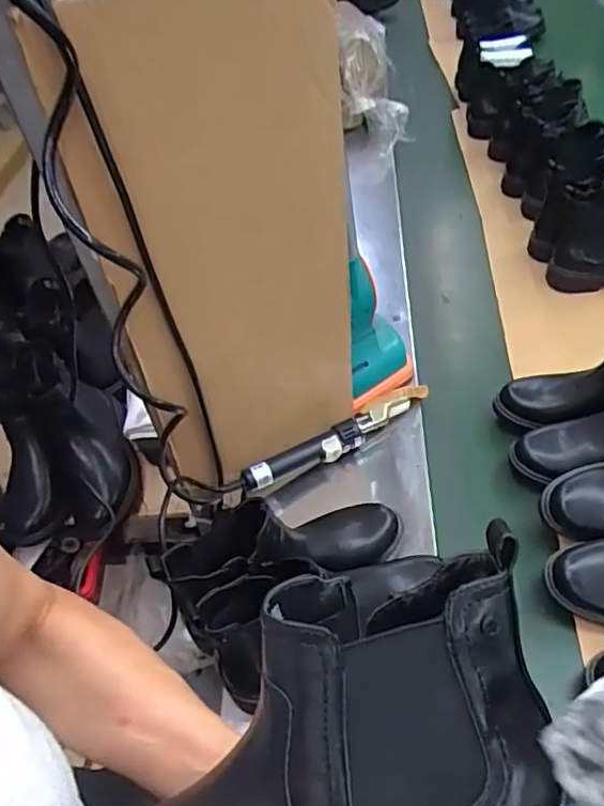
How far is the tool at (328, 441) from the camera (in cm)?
78.9
